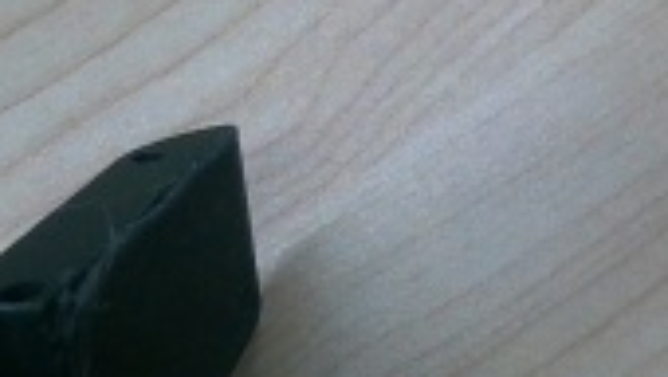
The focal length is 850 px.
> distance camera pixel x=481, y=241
10.6 cm from the camera.
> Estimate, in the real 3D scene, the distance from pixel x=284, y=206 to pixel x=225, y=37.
approx 2.7 cm
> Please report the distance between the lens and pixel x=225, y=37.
The camera is 12.4 cm from pixel x=225, y=37.
